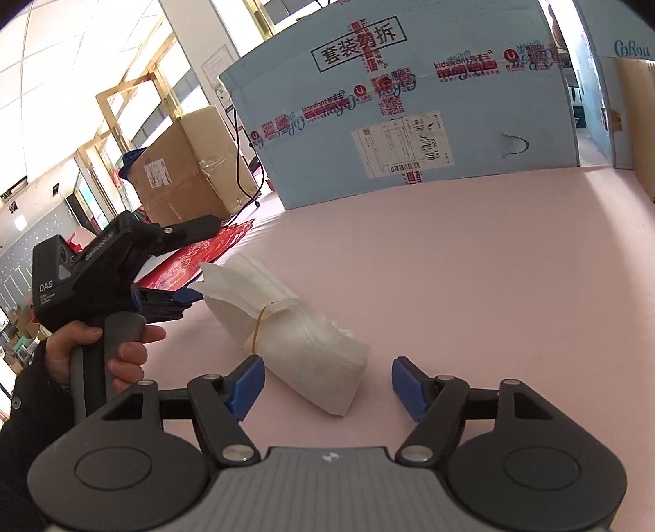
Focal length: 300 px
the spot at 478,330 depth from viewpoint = 16.3 centimetres
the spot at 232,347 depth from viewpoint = 25.0 centimetres
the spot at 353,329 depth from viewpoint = 21.0 centimetres
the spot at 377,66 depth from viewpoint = 29.9 centimetres
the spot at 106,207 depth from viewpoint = 356.7 centimetres
